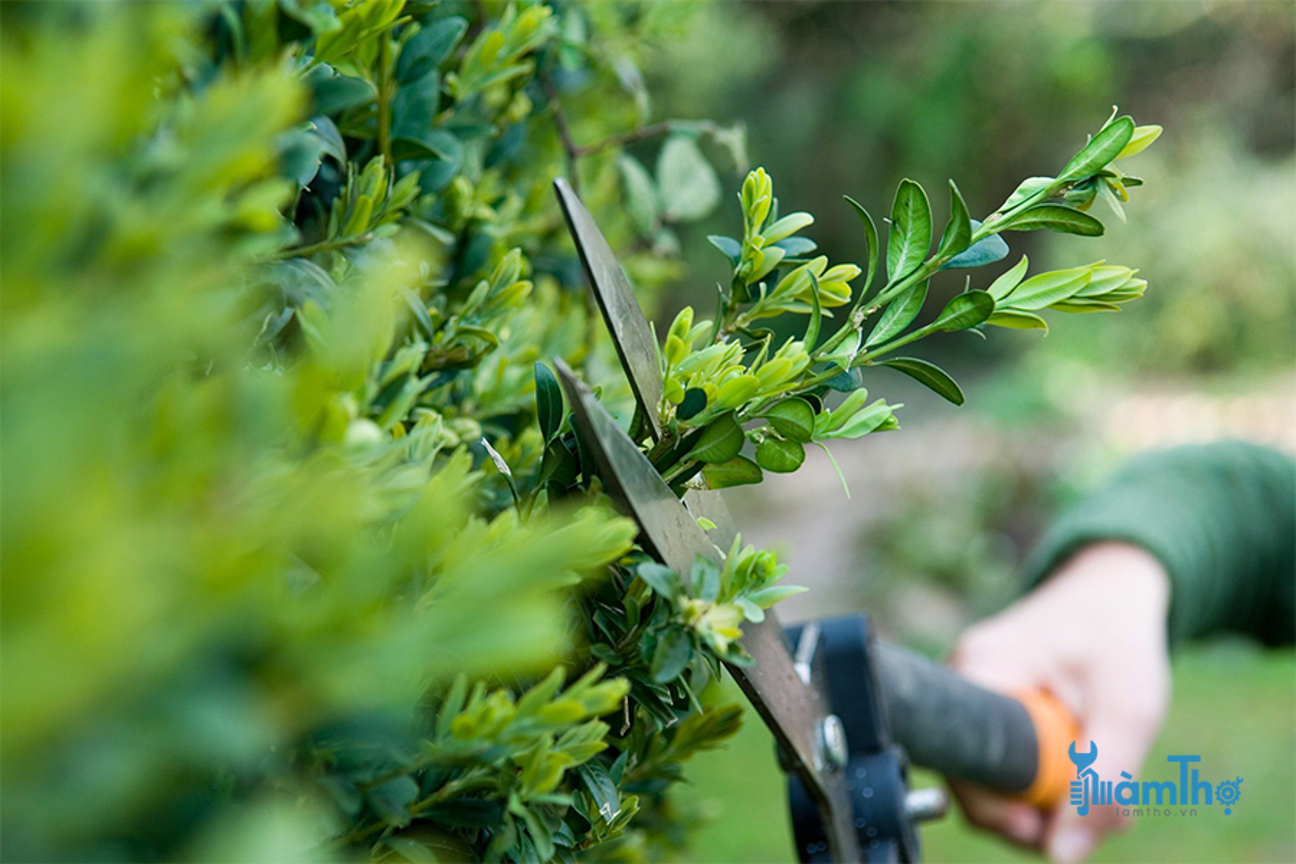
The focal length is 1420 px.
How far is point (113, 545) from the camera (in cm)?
26.9
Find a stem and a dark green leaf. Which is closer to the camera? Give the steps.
Stem: at (385, 102), depth ≈ 44.4 cm
Dark green leaf: at (867, 244), depth ≈ 39.4 cm
Depths: 39.4 < 44.4
Closer: dark green leaf
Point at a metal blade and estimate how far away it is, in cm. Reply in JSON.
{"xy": [617, 307], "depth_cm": 39.7}
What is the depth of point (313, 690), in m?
0.285
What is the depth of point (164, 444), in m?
0.290
